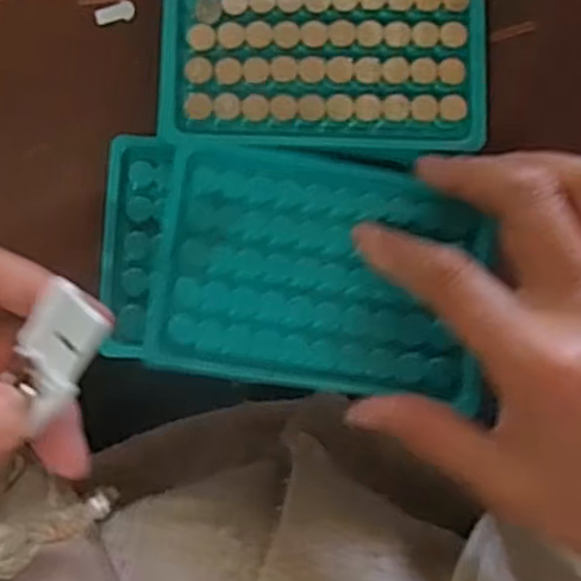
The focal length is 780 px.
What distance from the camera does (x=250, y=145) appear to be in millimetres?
323

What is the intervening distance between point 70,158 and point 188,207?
64 millimetres

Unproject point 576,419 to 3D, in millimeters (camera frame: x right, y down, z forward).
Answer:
(85, 39, 262)

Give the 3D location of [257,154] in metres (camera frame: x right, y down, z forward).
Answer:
(-0.014, -0.057, 0.322)

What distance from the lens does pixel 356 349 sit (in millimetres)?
323

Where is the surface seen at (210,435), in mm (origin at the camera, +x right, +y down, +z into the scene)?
(-46, 80, 439)

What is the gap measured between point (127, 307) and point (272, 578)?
12.3cm

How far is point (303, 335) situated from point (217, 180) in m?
0.072

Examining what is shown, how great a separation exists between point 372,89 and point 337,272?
7.6 cm

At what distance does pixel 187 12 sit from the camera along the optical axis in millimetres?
319

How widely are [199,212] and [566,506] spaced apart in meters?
0.164

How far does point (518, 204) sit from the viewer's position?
0.282 meters

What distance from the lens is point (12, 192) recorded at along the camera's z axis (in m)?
0.330

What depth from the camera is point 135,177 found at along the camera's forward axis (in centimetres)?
33.0

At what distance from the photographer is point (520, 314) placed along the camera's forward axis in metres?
0.270

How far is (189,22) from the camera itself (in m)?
0.319

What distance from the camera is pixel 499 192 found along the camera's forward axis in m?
0.285
